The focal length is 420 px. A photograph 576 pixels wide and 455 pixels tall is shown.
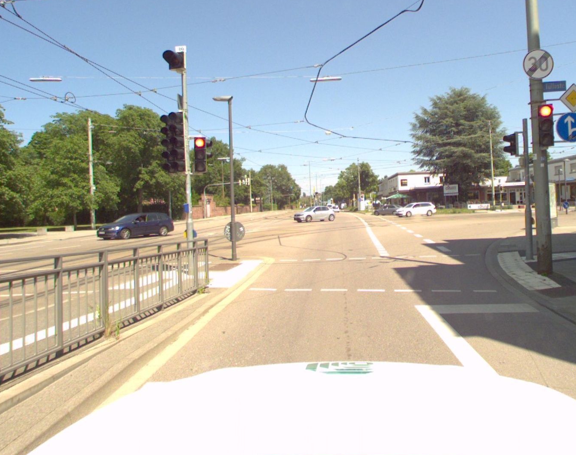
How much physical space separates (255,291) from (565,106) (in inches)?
276

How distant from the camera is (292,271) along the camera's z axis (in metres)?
9.96

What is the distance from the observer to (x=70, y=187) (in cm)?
3872

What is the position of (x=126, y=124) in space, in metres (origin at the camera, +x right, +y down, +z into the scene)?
(-18.14, -11.74, 49.39)

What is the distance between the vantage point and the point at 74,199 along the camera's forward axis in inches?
1524

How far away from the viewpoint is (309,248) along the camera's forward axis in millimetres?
14947

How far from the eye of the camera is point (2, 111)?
31635mm

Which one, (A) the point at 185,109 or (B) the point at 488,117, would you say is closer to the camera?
(A) the point at 185,109

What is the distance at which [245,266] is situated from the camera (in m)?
10.9

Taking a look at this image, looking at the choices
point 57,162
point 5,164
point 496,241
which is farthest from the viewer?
point 57,162

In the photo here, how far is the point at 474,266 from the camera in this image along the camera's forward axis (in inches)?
372

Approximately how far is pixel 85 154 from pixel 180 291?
38872 millimetres

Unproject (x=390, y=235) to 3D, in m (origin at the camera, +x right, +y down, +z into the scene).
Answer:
(5.02, 0.37, 19.57)

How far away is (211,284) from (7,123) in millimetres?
30026

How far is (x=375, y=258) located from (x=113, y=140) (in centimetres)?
4276

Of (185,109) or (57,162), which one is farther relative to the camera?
(57,162)

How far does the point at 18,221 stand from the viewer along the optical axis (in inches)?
2364

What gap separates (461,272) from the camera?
888 cm

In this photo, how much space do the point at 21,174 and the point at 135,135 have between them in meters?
20.6

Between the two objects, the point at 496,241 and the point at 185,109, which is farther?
the point at 496,241

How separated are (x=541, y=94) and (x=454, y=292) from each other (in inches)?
170

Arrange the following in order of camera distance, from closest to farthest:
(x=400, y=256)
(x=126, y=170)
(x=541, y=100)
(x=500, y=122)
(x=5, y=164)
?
1. (x=541, y=100)
2. (x=400, y=256)
3. (x=5, y=164)
4. (x=126, y=170)
5. (x=500, y=122)

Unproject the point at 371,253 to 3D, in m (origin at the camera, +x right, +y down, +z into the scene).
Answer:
(2.69, 0.80, 12.80)
